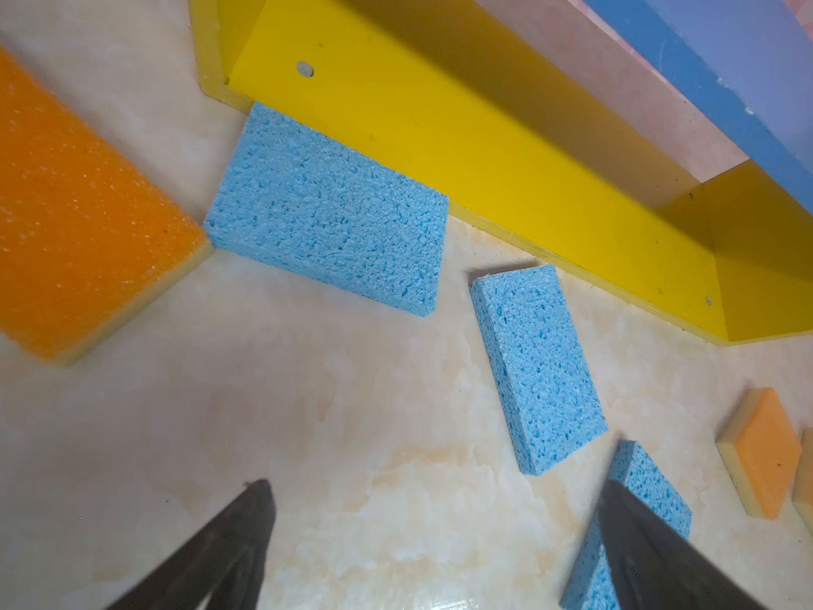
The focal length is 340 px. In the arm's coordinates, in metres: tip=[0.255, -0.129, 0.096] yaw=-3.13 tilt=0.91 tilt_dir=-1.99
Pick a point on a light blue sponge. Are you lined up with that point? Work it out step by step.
Light blue sponge: at (593, 575)
Going straight down, the gripper lands at: (343, 471)
Offset right in the image ≈ 0.154 m
Offset up in the image ≈ -0.061 m
Image right, in the arm's axes = (cos(yaw), sin(yaw)) = (cos(-3.13), sin(-3.13)) = (-1.000, -0.012)
Image up, in the arm's axes = (-sin(yaw), cos(yaw)) = (0.012, -1.000)
Move = offset right * image right + offset up * image up = 0.154 * (-1.000, -0.012) + (-0.061) * (0.012, -1.000) = (-0.155, 0.059) m
New position = tip + move = (0.255, -0.129) + (-0.155, 0.059) = (0.100, -0.070) m
Length of the move = sqrt((-0.155)^2 + 0.059^2) = 0.166 m
Lined up (within 0.02 m)? 0.166 >= 0.02, so no
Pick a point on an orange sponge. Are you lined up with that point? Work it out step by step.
Orange sponge: at (75, 238)
Going straight down, the gripper lands at: (343, 471)
Offset right in the image ≈ -0.114 m
Offset up in the image ≈ 0.083 m
Image right, in the arm's axes = (cos(yaw), sin(yaw)) = (cos(-3.13), sin(-3.13)) = (-1.000, -0.012)
Image up, in the arm's axes = (-sin(yaw), cos(yaw)) = (0.012, -1.000)
Move = offset right * image right + offset up * image up = -0.114 * (-1.000, -0.012) + 0.083 * (0.012, -1.000) = (0.115, -0.082) m
New position = tip + move = (0.255, -0.129) + (0.115, -0.082) = (0.370, -0.211) m
Length of the move = sqrt(0.115^2 + (-0.082)^2) = 0.141 m
Lined up (within 0.02 m)? 0.141 >= 0.02, so no
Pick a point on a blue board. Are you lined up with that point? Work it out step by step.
Blue board: at (736, 52)
Going straight down, the gripper lands at: (343, 471)
Offset right in the image ≈ 0.129 m
Offset up in the image ≈ 0.172 m
Image right, in the arm's axes = (cos(yaw), sin(yaw)) = (cos(-3.13), sin(-3.13)) = (-1.000, -0.012)
Image up, in the arm's axes = (-sin(yaw), cos(yaw)) = (0.012, -1.000)
Move = offset right * image right + offset up * image up = 0.129 * (-1.000, -0.012) + 0.172 * (0.012, -1.000) = (-0.127, -0.174) m
New position = tip + move = (0.255, -0.129) + (-0.127, -0.174) = (0.128, -0.303) m
Length of the move = sqrt((-0.127)^2 + (-0.174)^2) = 0.215 m
Lined up (within 0.02 m)? 0.215 >= 0.02, so no
